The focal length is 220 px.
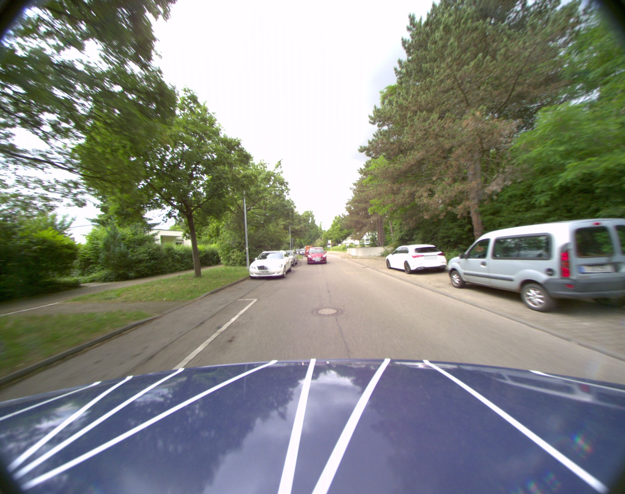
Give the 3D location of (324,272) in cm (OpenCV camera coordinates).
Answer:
(74, 157, 1518)

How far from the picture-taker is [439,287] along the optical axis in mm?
8324

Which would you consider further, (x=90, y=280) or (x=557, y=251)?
(x=90, y=280)

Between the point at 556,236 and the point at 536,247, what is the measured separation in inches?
16.4

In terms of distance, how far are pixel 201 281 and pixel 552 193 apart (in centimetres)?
1426

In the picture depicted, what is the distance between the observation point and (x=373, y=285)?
30.9ft

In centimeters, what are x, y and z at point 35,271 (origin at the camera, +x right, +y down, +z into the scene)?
(-1077, 87, 849)

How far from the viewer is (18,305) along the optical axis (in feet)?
24.6

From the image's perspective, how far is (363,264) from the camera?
19666 mm

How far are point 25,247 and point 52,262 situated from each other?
110cm

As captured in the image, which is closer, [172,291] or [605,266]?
[605,266]

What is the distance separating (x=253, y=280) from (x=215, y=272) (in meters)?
3.50

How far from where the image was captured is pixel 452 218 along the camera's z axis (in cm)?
1577

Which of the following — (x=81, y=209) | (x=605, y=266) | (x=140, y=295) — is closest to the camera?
(x=605, y=266)

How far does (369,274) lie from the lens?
1306cm

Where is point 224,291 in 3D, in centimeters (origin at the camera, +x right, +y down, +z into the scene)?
(-368, 171, 906)

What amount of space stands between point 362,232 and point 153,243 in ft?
68.4

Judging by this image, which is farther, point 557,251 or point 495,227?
point 495,227

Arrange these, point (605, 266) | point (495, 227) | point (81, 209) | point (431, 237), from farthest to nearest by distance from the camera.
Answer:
point (431, 237)
point (495, 227)
point (81, 209)
point (605, 266)

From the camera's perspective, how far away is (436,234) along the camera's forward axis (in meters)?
16.7

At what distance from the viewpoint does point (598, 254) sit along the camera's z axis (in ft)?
13.0

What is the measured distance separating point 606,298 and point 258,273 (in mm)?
10777

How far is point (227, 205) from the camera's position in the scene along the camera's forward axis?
39.4ft
